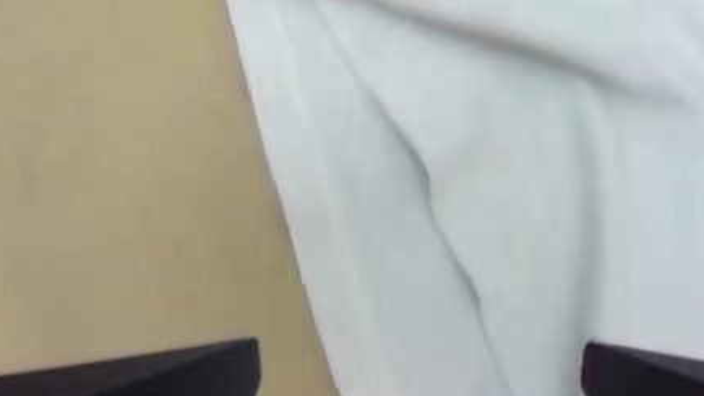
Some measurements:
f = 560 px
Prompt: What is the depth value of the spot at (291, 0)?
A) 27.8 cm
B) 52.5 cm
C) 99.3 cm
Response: A)

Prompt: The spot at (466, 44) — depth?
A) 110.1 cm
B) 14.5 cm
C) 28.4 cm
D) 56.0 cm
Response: C)

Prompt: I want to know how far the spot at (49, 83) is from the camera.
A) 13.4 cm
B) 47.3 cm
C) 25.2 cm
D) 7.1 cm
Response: C)

